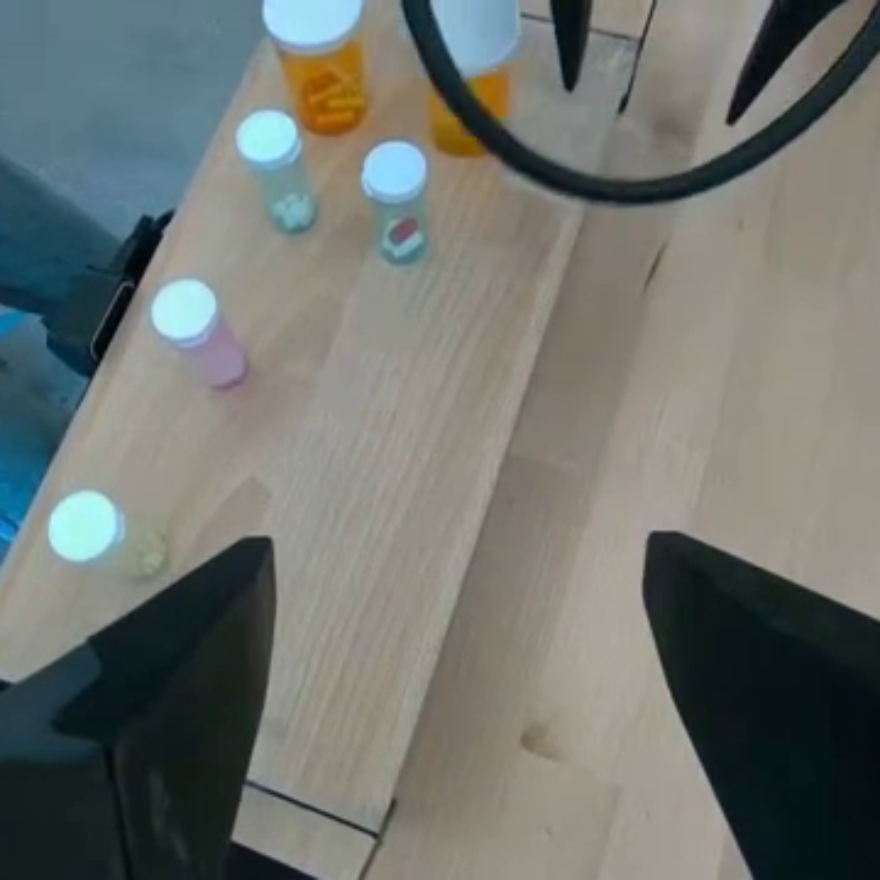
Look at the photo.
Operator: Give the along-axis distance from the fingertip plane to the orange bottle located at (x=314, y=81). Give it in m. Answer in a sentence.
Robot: The along-axis distance from the fingertips to the orange bottle located at (x=314, y=81) works out to 0.32 m.
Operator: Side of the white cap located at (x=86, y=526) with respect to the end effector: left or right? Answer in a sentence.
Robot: To center on the white cap located at (x=86, y=526), the arm must translate left.
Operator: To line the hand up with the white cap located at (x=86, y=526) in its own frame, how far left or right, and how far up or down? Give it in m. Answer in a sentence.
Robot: To center the white cap located at (x=86, y=526) on the tool axis, the gripper moves 0.13 m left and 0.08 m down.
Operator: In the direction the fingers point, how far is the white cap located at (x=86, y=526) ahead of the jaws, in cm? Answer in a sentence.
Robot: The axial distance from the jaws to the white cap located at (x=86, y=526) is 17 cm.
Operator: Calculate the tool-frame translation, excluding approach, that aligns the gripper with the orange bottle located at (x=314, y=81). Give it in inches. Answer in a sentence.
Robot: The alignment correction needed for the orange bottle located at (x=314, y=81) in the gripper frame is 2 in left and 3 in up.
